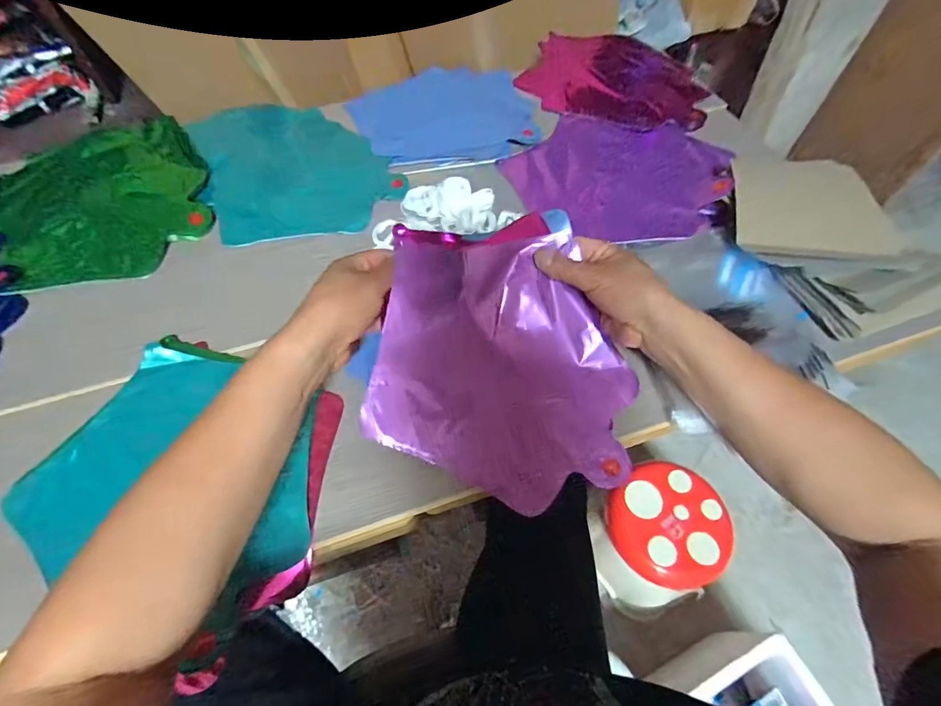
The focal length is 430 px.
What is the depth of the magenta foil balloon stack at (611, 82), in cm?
68.7
